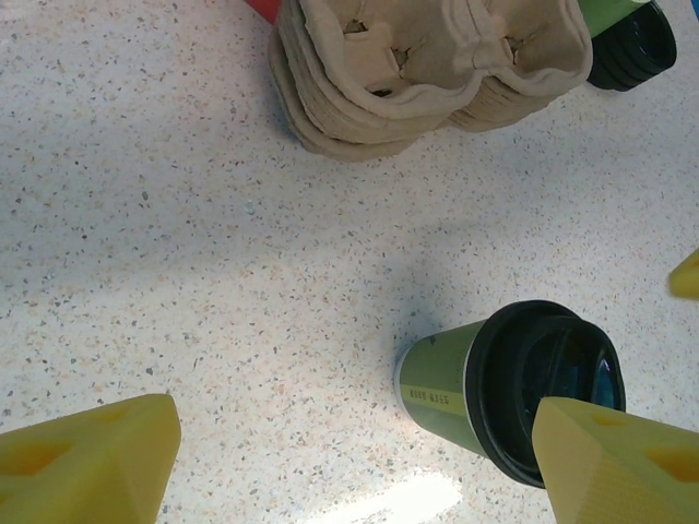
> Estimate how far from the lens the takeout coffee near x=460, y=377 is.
The takeout coffee near x=460, y=377 lies at roughly 8.1 inches from the camera.
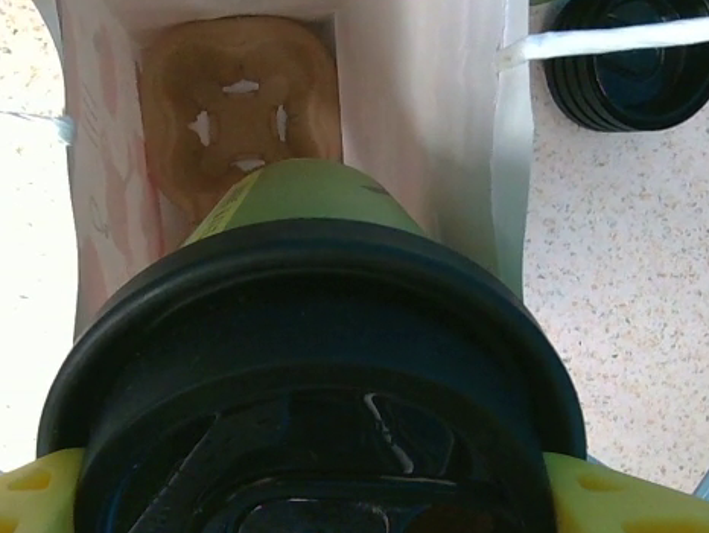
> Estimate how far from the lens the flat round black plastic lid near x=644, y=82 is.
The flat round black plastic lid near x=644, y=82 lies at roughly 14.3 inches from the camera.
